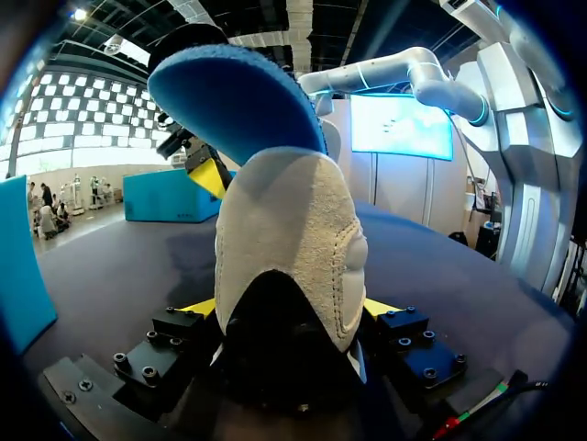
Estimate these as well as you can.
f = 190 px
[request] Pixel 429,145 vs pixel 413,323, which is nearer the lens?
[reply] pixel 413,323
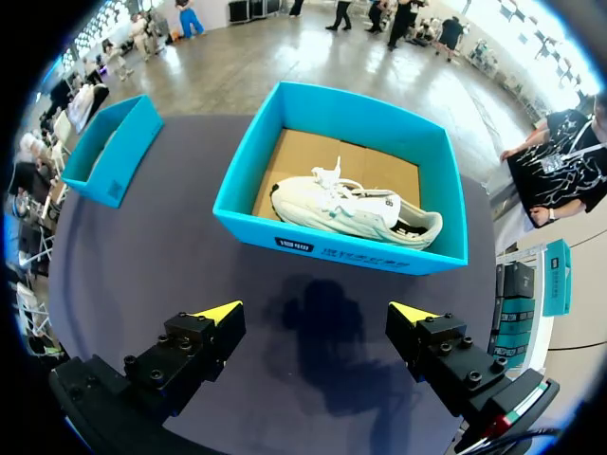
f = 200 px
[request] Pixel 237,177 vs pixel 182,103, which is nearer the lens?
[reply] pixel 237,177
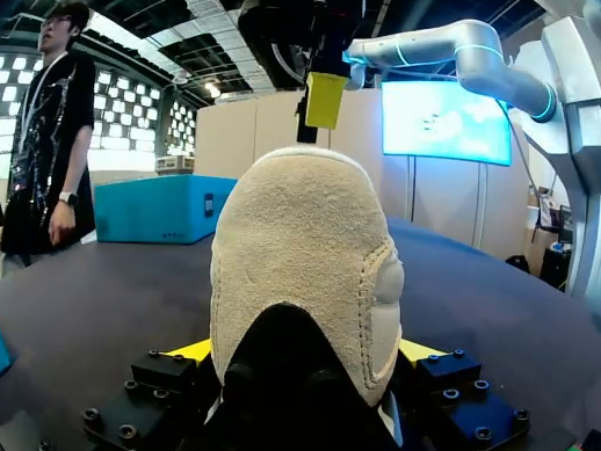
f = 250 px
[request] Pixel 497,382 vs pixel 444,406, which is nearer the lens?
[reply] pixel 444,406
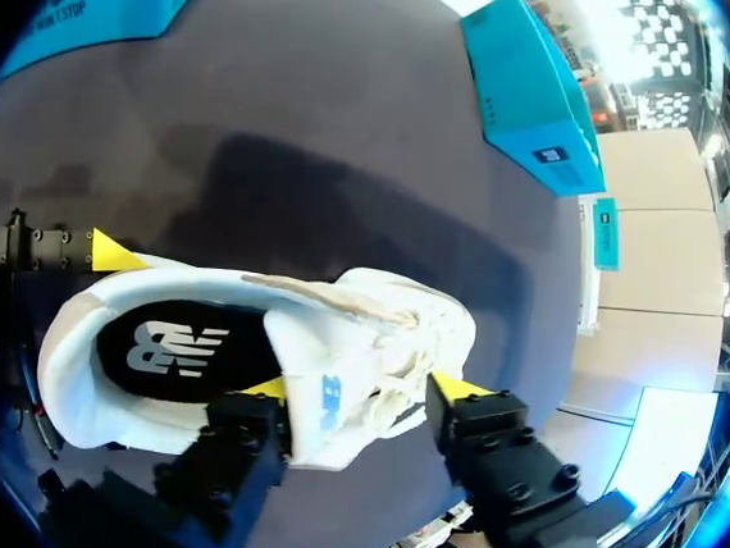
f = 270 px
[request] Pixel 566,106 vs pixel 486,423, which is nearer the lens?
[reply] pixel 486,423
